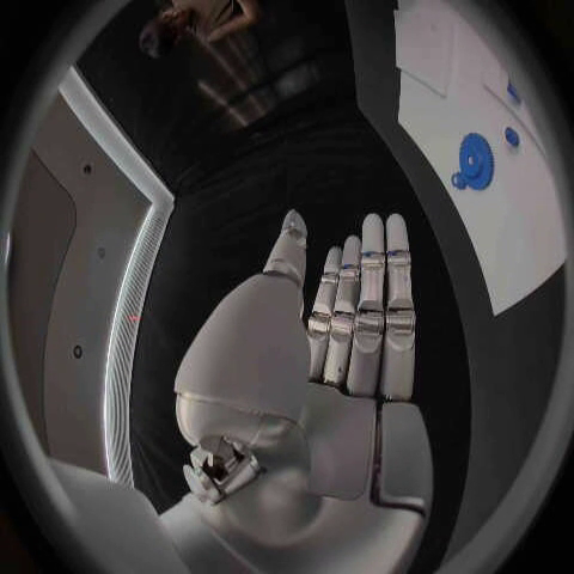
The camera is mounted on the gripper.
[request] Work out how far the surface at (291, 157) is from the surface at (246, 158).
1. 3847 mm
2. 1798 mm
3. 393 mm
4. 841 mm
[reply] 3
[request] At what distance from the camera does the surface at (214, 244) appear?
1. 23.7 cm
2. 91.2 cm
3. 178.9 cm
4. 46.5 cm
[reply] 2
